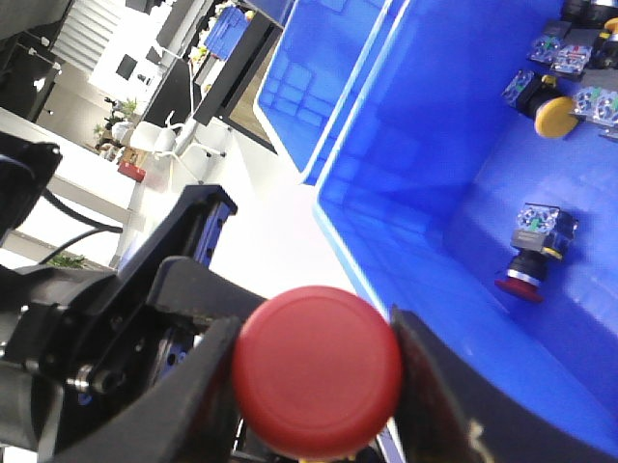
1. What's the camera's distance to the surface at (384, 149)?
0.479 m.
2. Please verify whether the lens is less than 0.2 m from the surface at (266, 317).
Yep.
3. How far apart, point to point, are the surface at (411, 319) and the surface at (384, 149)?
0.387 m.
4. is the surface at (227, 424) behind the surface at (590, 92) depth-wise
Nope.
